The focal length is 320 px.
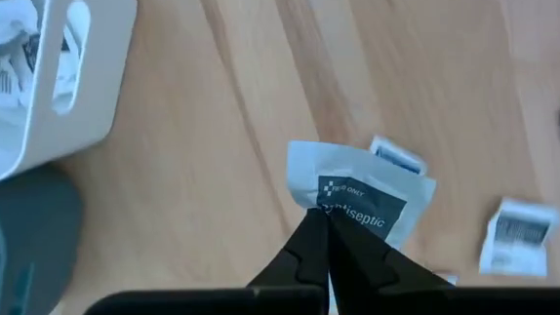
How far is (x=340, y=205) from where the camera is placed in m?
0.107

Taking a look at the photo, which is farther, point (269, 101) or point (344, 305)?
point (269, 101)

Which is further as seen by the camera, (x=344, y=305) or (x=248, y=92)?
(x=248, y=92)

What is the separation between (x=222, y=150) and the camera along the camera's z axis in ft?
0.744

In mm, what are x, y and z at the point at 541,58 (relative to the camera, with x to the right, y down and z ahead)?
(173, -66, 200)

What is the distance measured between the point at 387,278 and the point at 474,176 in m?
0.195

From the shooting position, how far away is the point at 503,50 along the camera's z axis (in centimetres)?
20.2

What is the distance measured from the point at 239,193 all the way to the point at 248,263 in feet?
0.181

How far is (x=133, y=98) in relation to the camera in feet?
0.739

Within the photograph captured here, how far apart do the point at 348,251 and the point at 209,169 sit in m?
0.170

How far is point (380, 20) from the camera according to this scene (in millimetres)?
206

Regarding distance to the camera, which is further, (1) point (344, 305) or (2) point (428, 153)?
(2) point (428, 153)

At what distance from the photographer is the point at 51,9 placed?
14.6 cm

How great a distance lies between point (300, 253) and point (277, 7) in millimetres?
183

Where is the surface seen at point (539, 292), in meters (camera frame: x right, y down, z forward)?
(0.029, 0.015, 0.033)

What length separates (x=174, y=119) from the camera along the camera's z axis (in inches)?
8.89

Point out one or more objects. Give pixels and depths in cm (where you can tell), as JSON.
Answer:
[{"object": "white antiseptic packet", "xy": [363, 197]}, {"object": "wooden counter", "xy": [232, 161], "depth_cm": 22.7}]

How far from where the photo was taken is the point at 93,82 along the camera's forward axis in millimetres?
194
